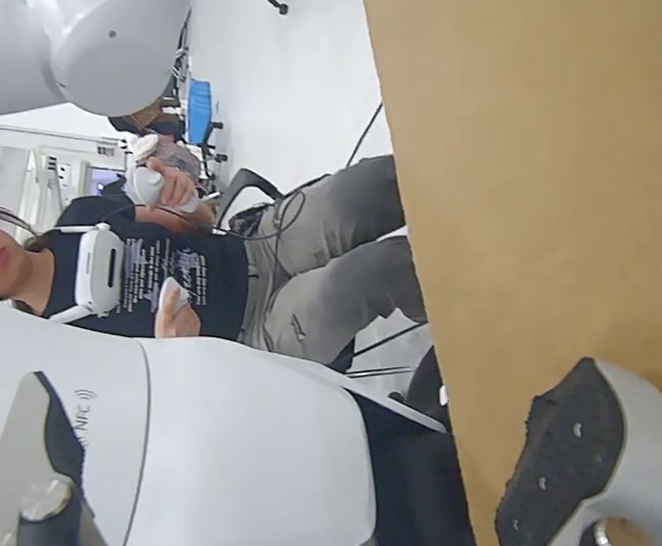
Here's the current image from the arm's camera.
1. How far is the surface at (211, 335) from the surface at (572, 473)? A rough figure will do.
Approximately 98cm.
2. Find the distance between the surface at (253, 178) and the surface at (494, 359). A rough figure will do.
Approximately 108cm.
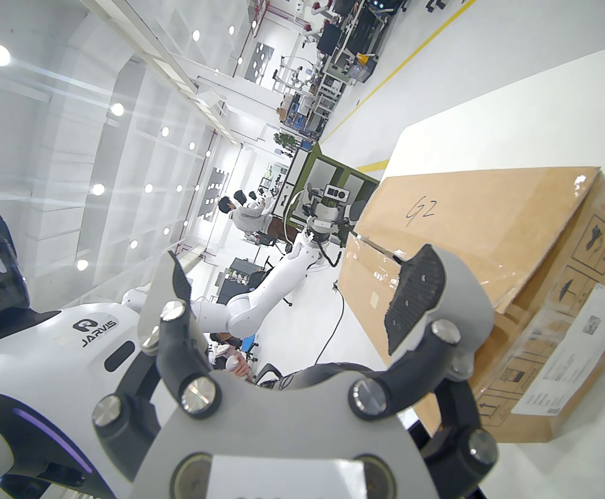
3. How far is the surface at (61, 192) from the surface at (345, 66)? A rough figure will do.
Approximately 542cm.
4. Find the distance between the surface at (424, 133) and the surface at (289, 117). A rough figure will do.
Approximately 572cm.
